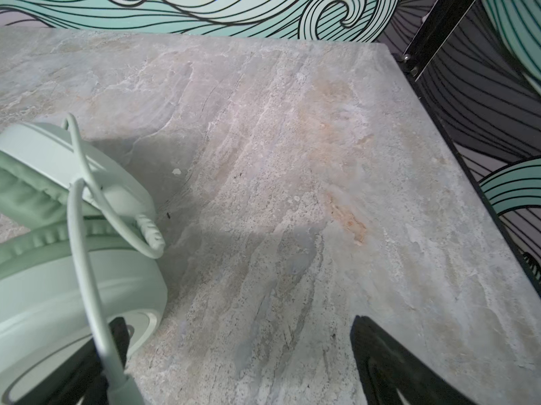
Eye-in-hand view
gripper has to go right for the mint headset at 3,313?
nope

